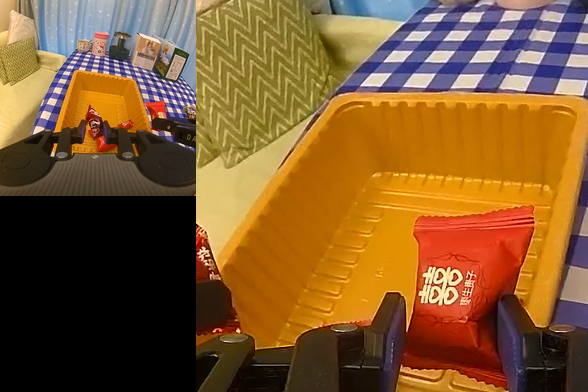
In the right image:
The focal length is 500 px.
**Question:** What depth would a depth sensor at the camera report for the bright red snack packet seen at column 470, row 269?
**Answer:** approximately 15.0 cm

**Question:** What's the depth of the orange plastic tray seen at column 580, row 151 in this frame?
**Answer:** approximately 29.9 cm

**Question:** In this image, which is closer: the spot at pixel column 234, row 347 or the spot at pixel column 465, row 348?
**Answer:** the spot at pixel column 234, row 347

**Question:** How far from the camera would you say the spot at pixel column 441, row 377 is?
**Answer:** approximately 28.6 cm

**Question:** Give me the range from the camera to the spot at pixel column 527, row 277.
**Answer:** approximately 32.1 cm

